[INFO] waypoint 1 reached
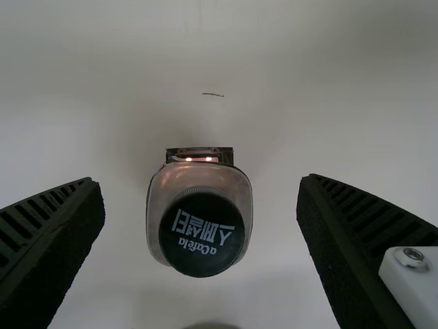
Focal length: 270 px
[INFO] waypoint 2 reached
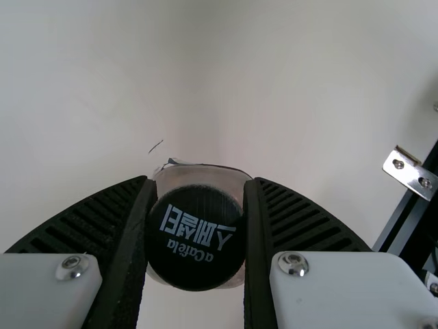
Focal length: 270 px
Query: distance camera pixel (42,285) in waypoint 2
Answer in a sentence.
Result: I'd say 6 cm.
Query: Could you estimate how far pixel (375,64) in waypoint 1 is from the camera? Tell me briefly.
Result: Around 30 cm.
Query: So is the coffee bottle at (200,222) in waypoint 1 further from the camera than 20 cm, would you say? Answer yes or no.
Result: no
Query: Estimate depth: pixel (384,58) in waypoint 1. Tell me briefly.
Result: Close to 30 cm.
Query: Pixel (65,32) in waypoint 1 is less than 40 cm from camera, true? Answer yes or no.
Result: yes
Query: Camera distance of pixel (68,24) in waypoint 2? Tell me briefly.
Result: Close to 33 cm.
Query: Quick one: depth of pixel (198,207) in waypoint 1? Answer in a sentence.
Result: The depth is 11 cm.
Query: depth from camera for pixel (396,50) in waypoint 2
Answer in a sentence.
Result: It's roughly 35 cm from the lens.
